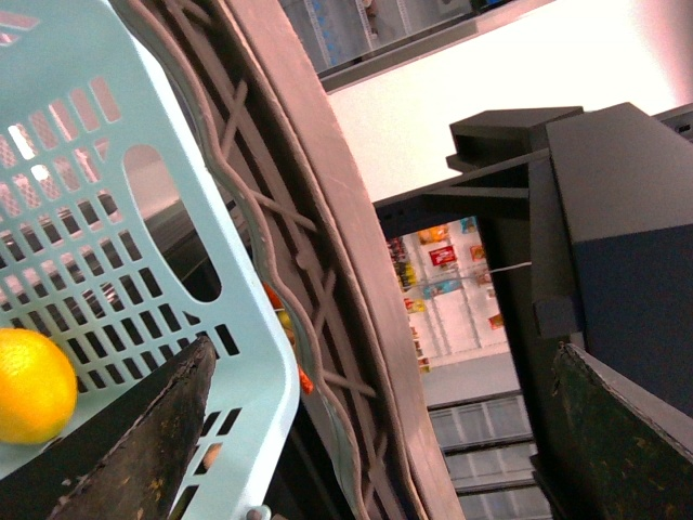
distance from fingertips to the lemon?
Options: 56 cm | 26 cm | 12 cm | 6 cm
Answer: 26 cm
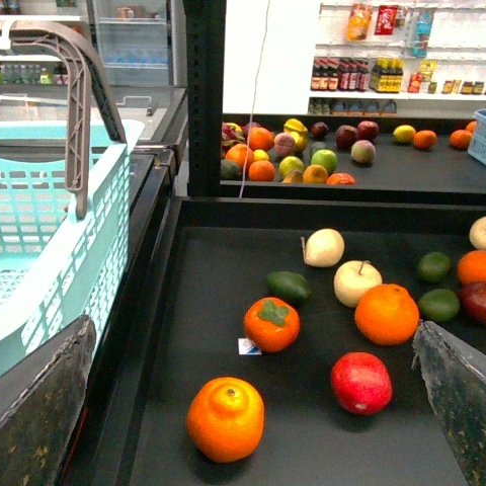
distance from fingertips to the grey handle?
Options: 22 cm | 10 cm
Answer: 22 cm
